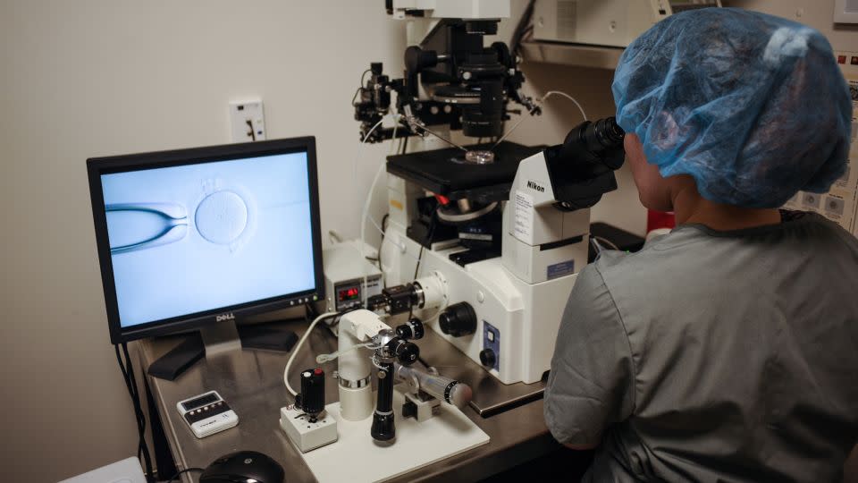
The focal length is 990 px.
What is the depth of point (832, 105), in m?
1.205
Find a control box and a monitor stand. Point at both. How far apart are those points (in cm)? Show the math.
Control box: at (349, 276), depth ≈ 182.4 cm
Monitor stand: at (219, 345), depth ≈ 176.0 cm
Gap in the image plane ≈ 25.8 cm
Depth gap = 182.4 − 176.0 = 6.4 cm
Straight-line distance = √(gap in the image plane² + depth gap²) = √(25.8² + 6.4²) = 26.6 cm
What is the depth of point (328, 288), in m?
1.819
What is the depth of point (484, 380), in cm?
165.4
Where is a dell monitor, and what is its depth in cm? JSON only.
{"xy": [206, 235], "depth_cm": 167.9}
